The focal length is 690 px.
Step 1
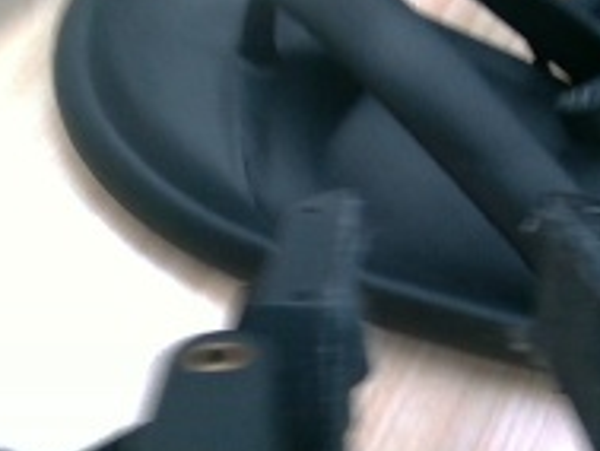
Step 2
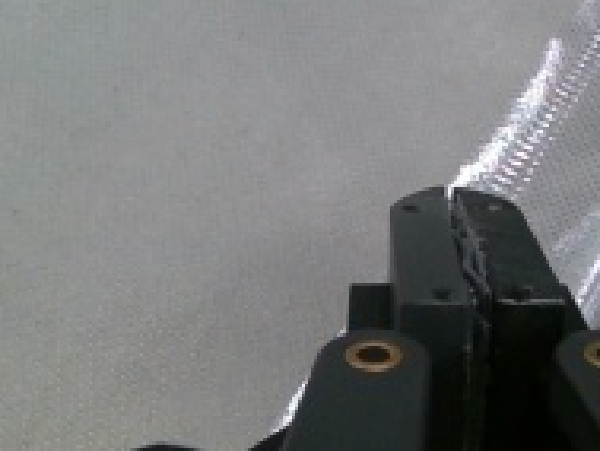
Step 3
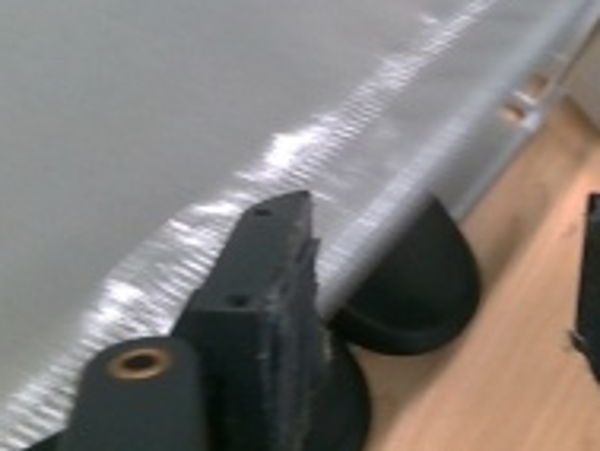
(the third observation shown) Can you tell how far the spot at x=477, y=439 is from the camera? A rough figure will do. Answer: about 32 centimetres
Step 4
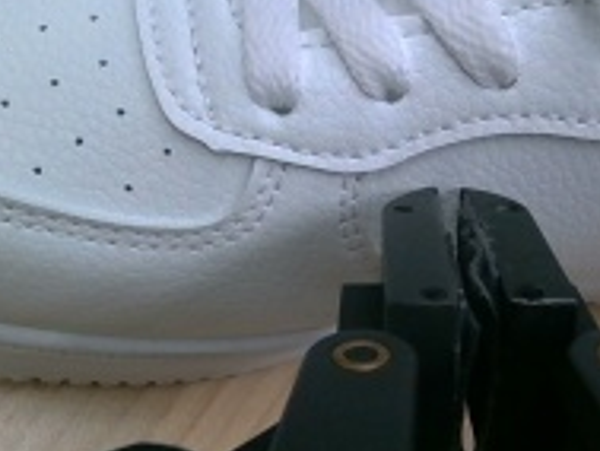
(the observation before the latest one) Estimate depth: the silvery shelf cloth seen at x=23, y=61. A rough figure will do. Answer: about 16 centimetres
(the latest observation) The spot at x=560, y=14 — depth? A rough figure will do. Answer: about 10 centimetres
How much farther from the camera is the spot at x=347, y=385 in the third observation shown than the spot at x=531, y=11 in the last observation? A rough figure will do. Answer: 19 centimetres
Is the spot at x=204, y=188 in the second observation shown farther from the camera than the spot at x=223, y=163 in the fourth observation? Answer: yes
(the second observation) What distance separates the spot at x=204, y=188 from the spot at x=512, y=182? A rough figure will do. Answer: about 6 centimetres
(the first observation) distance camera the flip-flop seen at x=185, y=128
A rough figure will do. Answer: about 20 centimetres
